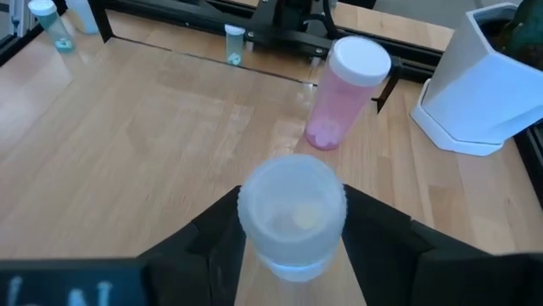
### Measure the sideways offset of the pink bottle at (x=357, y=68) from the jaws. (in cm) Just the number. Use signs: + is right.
2.6

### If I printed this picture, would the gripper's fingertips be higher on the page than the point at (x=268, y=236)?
yes

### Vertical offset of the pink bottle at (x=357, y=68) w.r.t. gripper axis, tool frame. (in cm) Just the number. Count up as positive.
4.8

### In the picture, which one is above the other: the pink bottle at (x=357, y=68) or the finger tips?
the pink bottle at (x=357, y=68)

